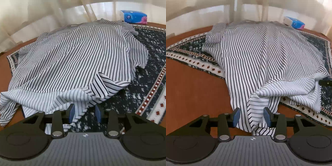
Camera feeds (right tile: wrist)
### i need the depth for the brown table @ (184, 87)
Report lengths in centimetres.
20.6cm

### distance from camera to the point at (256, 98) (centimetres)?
18.6cm

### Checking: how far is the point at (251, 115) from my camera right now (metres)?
0.178m

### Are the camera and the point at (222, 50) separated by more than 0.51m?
No

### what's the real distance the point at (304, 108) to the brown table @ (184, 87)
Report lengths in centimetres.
31.8cm

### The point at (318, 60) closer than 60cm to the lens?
Yes

